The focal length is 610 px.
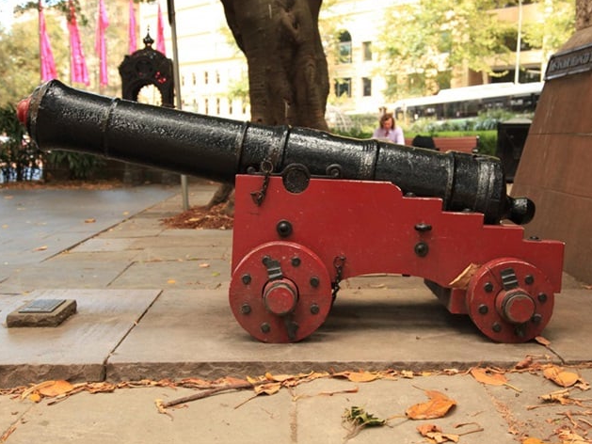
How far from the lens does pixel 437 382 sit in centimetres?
299

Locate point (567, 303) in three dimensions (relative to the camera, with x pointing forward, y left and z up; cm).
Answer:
(424, -187, -56)

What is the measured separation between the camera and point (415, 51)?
37271 millimetres

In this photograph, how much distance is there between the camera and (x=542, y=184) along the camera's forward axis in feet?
19.8

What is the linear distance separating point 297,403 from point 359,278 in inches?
102

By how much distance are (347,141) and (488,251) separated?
98 cm

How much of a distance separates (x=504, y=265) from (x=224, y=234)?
4955 mm

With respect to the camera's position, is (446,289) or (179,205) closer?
(446,289)

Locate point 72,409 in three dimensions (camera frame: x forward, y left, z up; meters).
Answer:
(2.78, 1.01, -0.85)

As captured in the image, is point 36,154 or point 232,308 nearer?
point 232,308

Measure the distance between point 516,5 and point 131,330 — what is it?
4815cm

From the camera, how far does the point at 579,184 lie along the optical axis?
17.4 ft

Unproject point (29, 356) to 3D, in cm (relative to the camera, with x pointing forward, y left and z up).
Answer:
(314, 136, -69)

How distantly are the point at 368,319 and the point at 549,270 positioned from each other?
112 centimetres

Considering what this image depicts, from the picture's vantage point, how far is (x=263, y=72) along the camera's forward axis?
28.6 feet

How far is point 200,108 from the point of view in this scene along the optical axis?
2729 inches

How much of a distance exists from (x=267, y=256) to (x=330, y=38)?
43000 millimetres

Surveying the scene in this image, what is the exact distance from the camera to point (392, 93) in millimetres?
41800

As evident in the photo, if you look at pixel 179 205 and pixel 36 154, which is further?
pixel 36 154

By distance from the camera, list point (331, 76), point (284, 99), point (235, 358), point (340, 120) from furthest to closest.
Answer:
point (331, 76) → point (340, 120) → point (284, 99) → point (235, 358)

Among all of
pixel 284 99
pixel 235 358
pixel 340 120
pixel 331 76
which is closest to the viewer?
pixel 235 358

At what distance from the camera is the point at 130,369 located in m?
3.05

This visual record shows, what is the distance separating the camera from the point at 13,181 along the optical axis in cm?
1634
